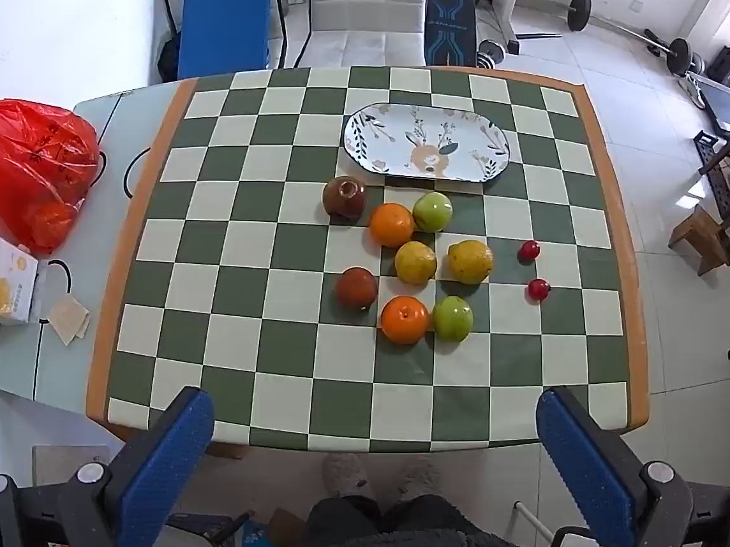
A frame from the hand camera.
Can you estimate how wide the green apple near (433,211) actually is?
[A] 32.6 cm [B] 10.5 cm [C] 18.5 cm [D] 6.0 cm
[D]
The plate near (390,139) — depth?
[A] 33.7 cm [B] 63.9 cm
[B]
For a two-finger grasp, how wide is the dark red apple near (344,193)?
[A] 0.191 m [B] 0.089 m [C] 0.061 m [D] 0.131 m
[C]
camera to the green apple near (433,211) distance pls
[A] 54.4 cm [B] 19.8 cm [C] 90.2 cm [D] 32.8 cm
[A]
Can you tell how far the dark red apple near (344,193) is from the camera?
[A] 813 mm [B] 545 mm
[B]
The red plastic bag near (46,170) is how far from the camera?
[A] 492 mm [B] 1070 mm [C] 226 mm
[A]
